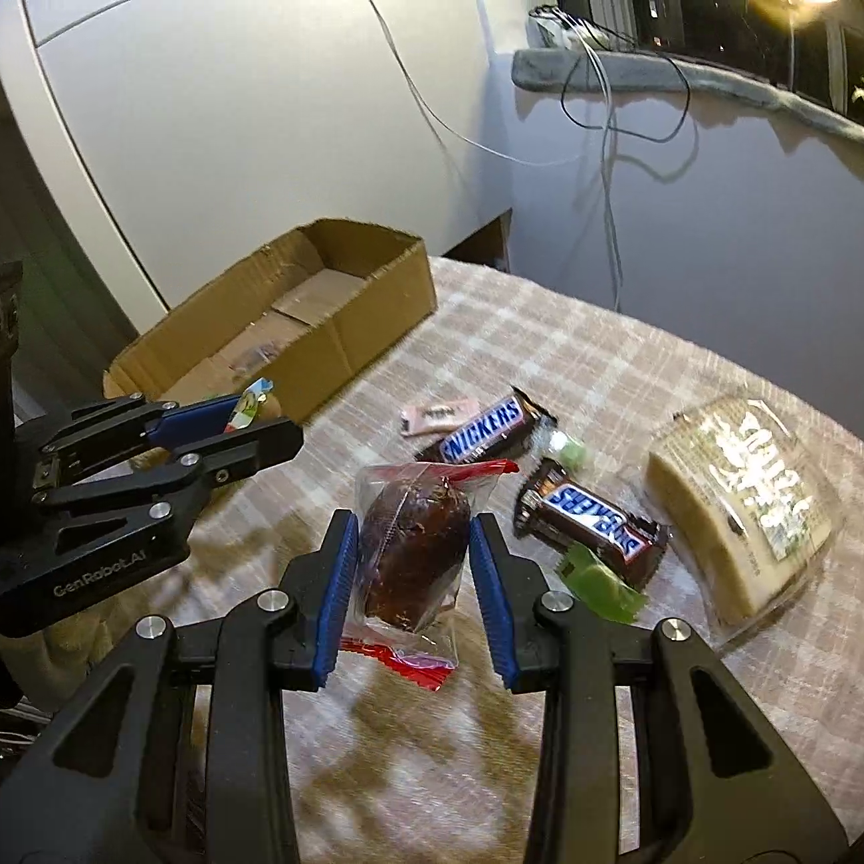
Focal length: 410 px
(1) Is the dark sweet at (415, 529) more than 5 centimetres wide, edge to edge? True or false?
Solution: false
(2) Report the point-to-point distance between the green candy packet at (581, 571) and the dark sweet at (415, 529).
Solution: 10.6 centimetres
